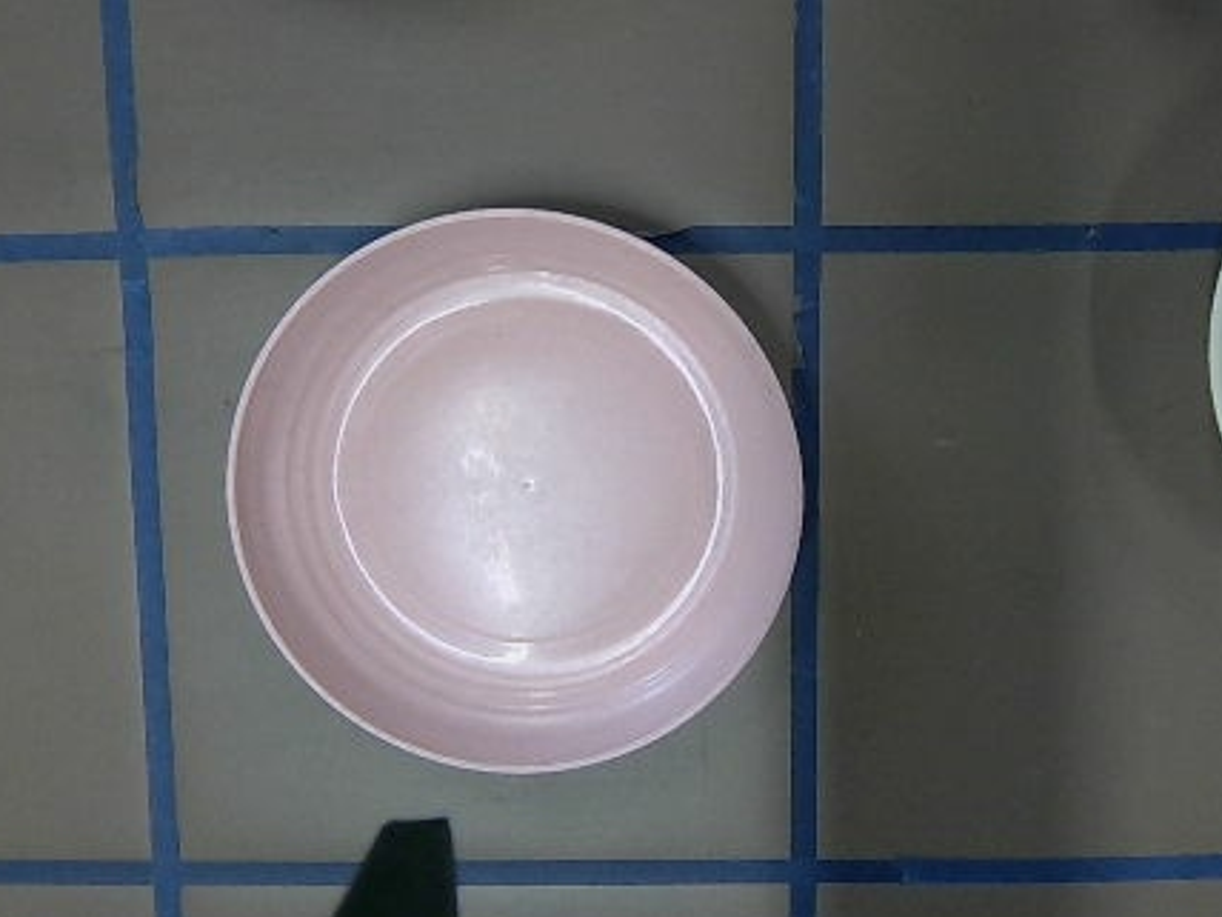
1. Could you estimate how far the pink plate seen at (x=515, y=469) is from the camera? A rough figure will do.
49 cm.
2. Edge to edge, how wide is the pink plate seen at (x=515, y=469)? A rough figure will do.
20 cm.
